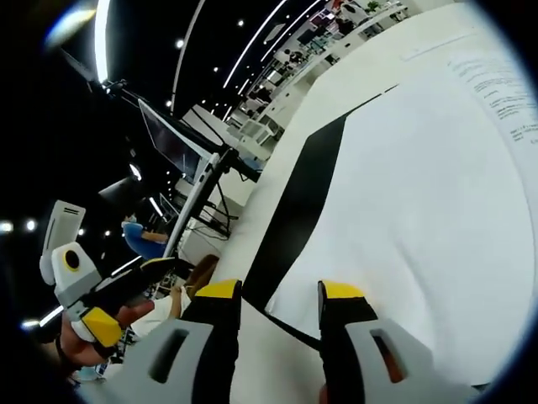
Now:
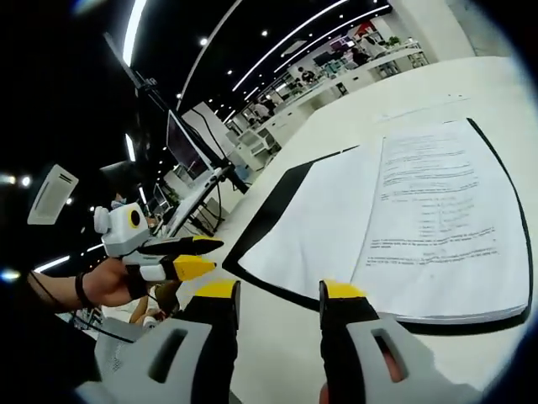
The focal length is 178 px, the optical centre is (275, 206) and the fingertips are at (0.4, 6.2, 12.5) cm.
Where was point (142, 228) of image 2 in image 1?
[86, 270]
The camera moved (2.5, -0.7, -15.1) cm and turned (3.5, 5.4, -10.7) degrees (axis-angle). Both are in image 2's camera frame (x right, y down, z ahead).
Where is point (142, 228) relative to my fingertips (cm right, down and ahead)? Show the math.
Same point in image 1: (86, 270)
Lens distortion: too large to triangulate
Depth by eye ~ 21.6 cm
Right of the camera ~ -20.4 cm
Down from the camera ~ 3.4 cm
Offset = (right, down, depth) - fingertips = (-20.4, 3.4, 21.6) - (0.4, 6.2, 12.5) = (-20.8, -2.8, 9.1) cm
Between the fingers? no
